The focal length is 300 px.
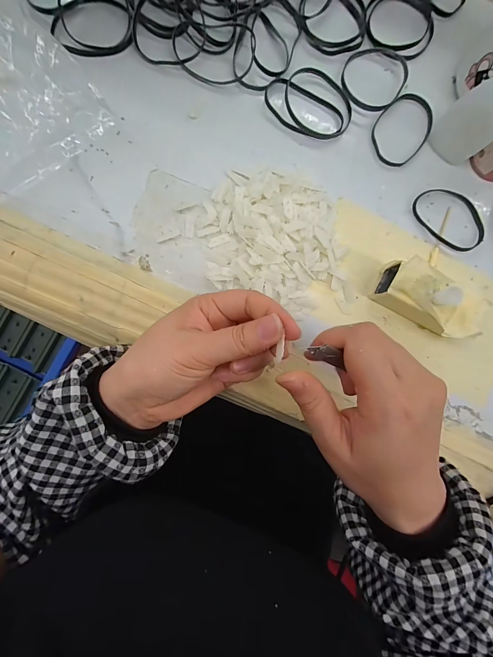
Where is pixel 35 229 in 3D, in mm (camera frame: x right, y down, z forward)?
(-175, -82, 250)

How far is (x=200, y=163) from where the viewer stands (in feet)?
0.855

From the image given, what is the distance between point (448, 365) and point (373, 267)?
0.113 meters

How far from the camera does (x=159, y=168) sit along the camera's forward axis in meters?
0.258

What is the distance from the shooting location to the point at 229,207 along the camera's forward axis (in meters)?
0.255

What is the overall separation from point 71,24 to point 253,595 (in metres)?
0.552

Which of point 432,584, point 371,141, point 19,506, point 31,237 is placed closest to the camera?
point 432,584

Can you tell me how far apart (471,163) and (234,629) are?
0.496 metres

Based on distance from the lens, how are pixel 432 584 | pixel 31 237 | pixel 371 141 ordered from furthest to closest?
pixel 371 141 → pixel 31 237 → pixel 432 584

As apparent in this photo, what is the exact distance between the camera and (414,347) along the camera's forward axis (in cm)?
27.3

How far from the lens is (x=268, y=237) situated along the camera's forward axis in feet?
0.814

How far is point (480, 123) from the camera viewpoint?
0.233 meters

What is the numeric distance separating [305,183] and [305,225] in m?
0.041

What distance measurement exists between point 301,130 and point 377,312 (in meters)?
0.176

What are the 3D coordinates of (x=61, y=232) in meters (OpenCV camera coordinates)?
(-0.155, -0.080, 0.251)

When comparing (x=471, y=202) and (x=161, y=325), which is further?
(x=471, y=202)

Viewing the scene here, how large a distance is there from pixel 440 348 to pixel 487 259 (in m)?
0.095

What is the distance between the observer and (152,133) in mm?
260

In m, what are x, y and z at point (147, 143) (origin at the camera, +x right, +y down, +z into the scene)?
(-0.085, -0.160, 0.260)

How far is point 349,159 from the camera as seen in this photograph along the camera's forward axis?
27.1cm

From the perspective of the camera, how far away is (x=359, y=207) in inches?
10.72

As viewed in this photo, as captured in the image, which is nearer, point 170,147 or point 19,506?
point 19,506
